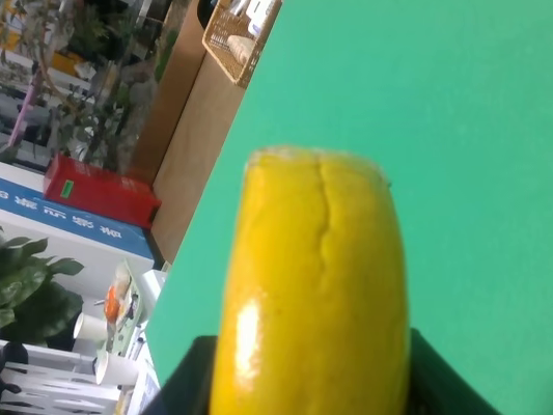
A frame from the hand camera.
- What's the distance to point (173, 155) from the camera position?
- 12 ft.
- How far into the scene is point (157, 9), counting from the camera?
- 15 ft.
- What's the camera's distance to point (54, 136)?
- 14 ft.
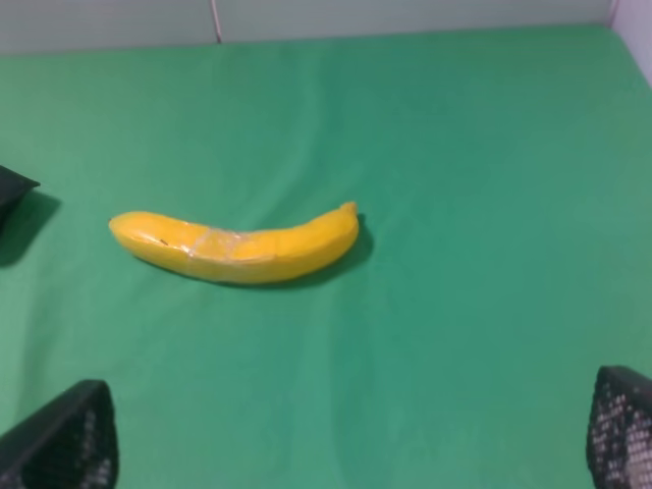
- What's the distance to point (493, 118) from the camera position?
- 2 ft.
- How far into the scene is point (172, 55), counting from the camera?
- 2 ft.
